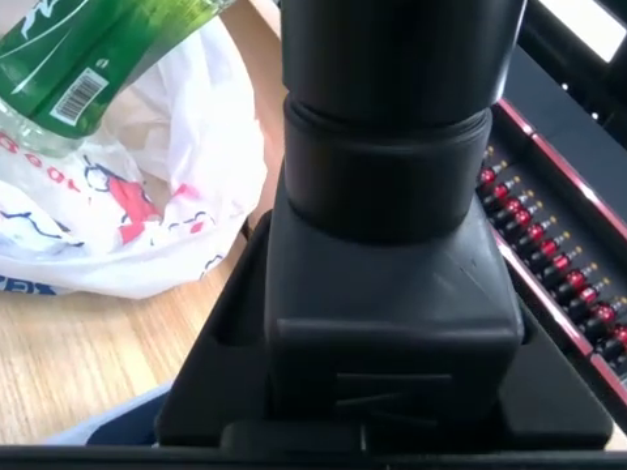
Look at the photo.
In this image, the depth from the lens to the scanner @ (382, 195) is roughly 6.5 centimeters.
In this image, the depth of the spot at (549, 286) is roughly 165.2 centimeters.
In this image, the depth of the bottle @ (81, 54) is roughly 23.3 centimeters.
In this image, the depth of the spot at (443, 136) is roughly 6.2 centimeters.
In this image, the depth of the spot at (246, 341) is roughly 8.0 centimeters.
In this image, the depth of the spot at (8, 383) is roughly 15.8 centimeters.
